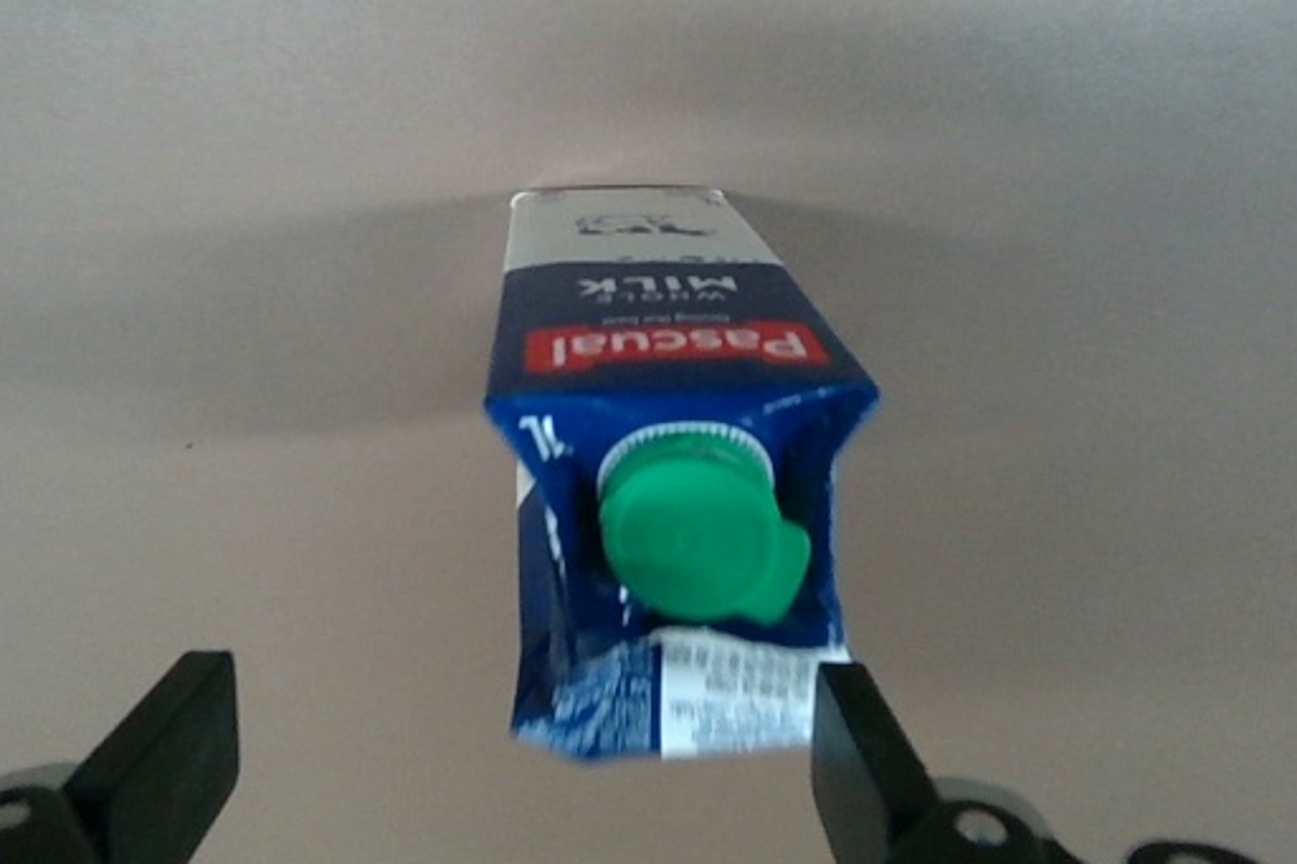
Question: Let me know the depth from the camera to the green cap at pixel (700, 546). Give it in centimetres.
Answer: 17 centimetres

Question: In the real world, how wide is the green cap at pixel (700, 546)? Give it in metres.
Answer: 0.03 metres

